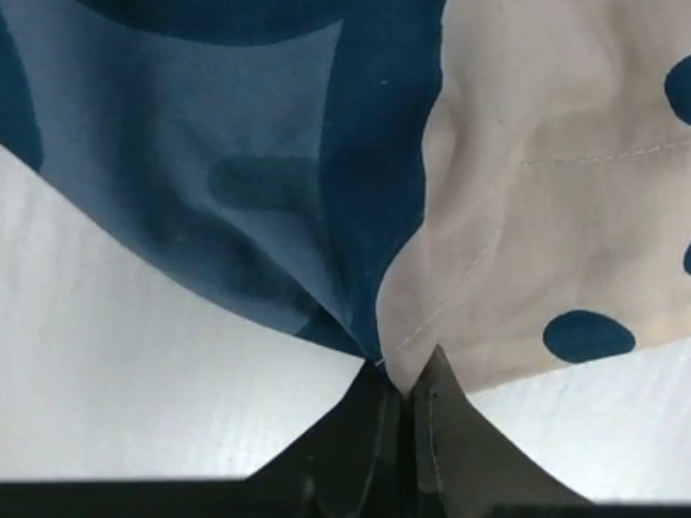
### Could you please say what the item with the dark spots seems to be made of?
Woven fabric

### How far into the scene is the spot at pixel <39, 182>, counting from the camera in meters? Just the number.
0.129

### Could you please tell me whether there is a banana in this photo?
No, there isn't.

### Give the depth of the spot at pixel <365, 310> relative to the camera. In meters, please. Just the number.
0.134

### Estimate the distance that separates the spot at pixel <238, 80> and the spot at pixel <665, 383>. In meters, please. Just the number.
0.111

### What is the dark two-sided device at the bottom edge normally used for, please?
It is normally used for gripping and holding objects.

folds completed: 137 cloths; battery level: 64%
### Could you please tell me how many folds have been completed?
137 cloths have been folded so far.

